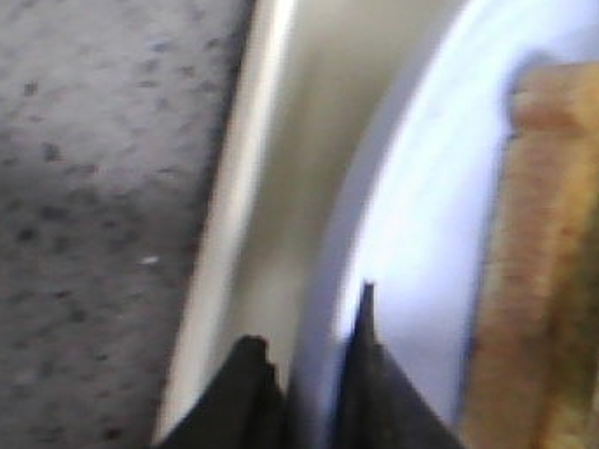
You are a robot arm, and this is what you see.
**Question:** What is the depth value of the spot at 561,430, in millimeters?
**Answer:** about 149mm

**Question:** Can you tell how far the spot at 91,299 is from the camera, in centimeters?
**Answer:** about 14.4cm

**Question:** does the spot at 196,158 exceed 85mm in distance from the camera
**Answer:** yep

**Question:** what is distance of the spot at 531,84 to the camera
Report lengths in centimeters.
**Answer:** about 16.4cm

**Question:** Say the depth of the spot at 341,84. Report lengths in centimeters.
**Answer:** about 17.4cm

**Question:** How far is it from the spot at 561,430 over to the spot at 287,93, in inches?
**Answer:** about 3.1in

